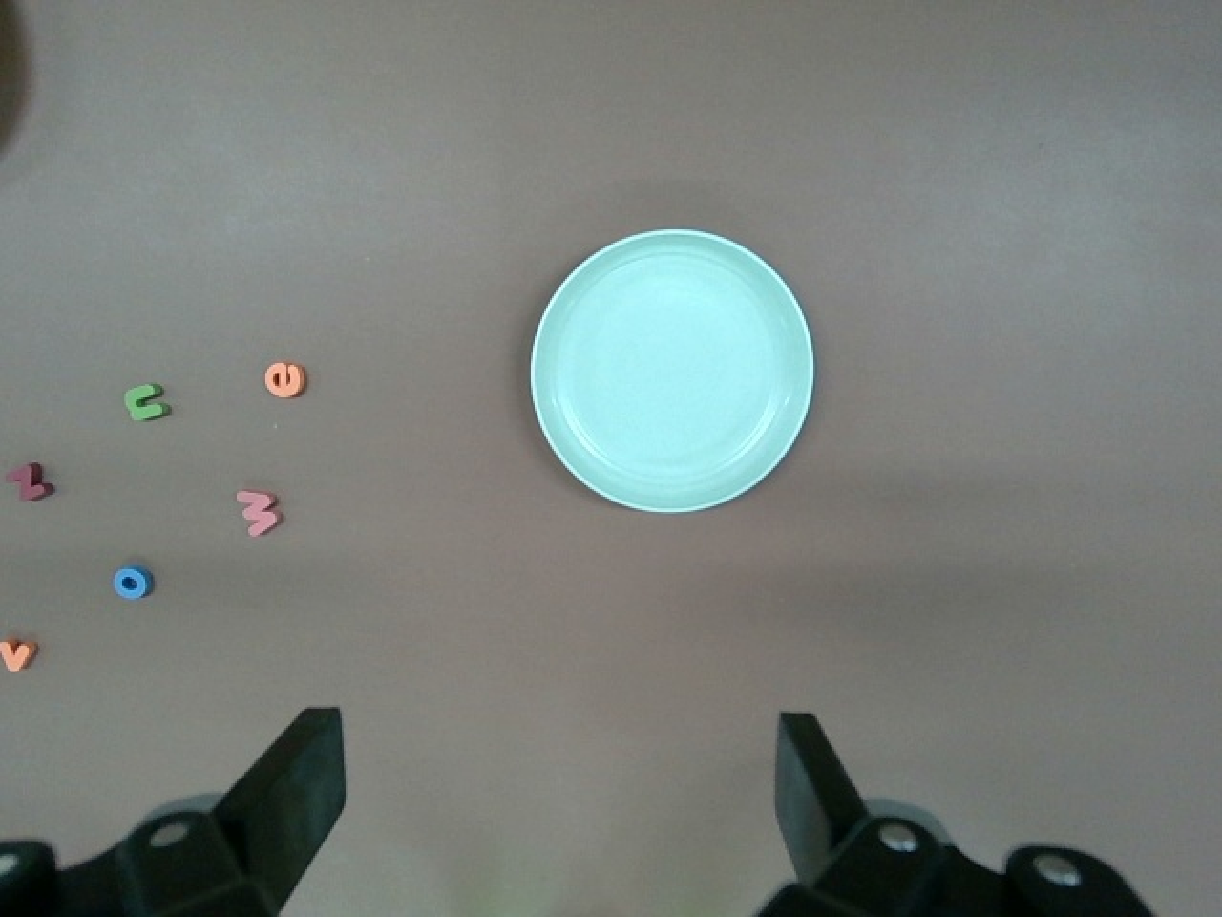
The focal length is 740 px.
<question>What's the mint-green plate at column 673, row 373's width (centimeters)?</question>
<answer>~19.9 centimeters</answer>
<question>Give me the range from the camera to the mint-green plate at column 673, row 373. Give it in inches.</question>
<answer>~21.1 inches</answer>
